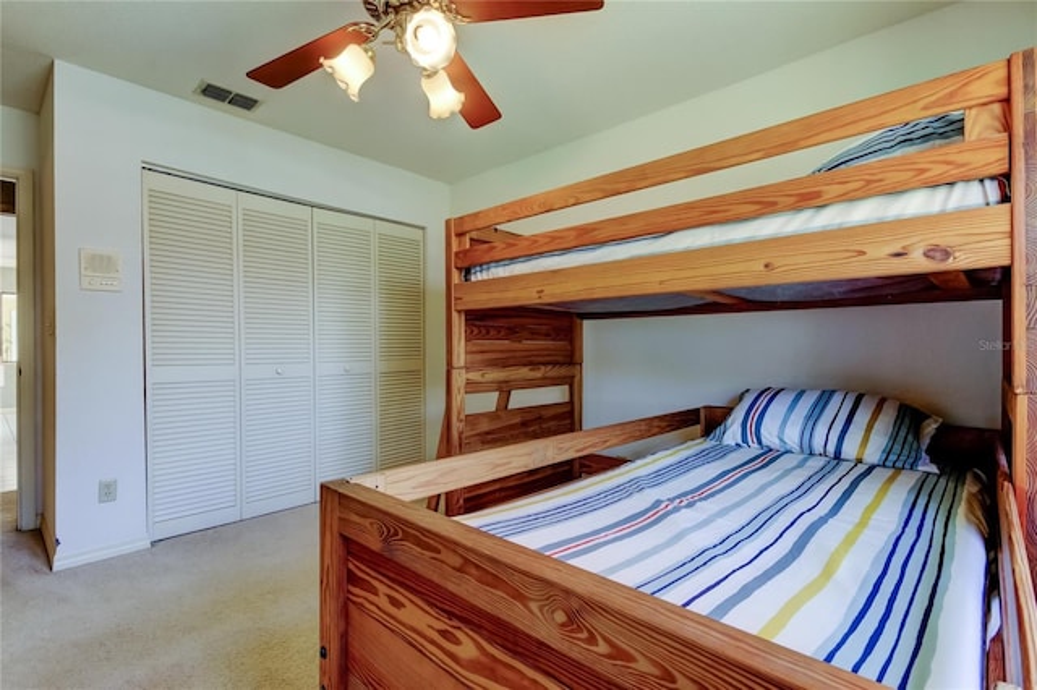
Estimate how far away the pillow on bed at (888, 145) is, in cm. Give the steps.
Opposite edges: (813, 170), (963, 132)
Physical size ≈ 35.8 cm
Size in pixels = √((963 − 813)² + (170 − 132)²) = 155 px
Focal length ≈ 460 px
Depth = focal length × physical size ÷ size in pixels = 460 × 35.8 ÷ 155 = 106.2 cm
